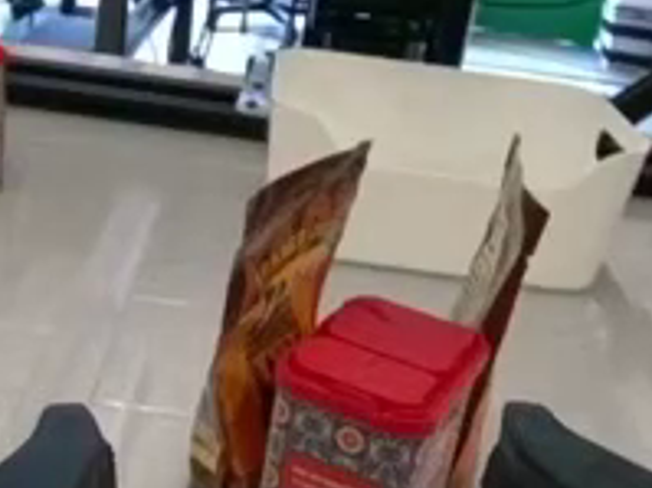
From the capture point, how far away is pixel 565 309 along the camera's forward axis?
58.2 centimetres

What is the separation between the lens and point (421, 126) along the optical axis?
621 mm

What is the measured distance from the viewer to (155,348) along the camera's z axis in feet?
1.481

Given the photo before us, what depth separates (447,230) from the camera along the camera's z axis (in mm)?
554

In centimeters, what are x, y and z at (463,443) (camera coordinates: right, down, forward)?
(4.6, 6.9, 37.4)

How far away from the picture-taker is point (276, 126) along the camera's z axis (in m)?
0.557

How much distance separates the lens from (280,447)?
318 millimetres

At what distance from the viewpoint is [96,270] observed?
50.6 centimetres

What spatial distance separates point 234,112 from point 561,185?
9.68 inches

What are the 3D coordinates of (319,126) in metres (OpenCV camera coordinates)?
(-0.005, -0.060, 0.548)

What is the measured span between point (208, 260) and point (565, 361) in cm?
18.1

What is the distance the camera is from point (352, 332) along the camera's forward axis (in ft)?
1.102

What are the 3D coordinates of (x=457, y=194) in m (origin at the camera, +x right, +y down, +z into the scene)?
(0.064, -0.024, 0.551)

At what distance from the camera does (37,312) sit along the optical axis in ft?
1.504
